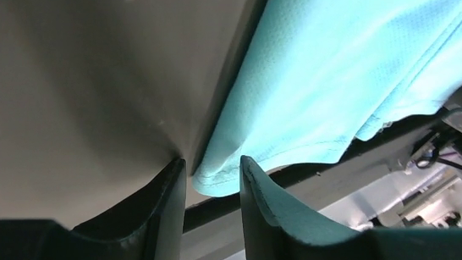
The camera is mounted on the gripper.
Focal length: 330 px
Q1. Looking at the image, is the teal cloth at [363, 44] situated on the gripper's left or right?
A1. right

Q2. how far ahead of the gripper tips is the teal cloth along its axis
(Unit: inches) Just the number.
A2. 1.4

